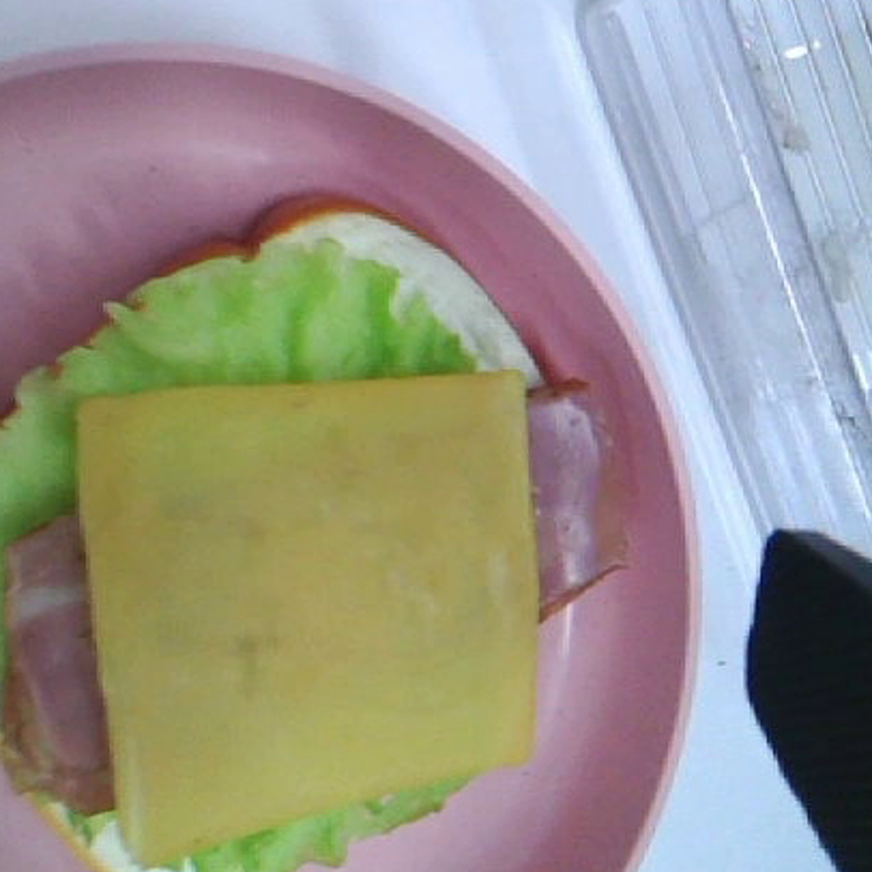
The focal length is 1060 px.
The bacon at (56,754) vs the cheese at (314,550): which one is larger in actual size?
the cheese
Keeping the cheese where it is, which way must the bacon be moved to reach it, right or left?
right
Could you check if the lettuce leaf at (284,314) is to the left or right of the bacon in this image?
right
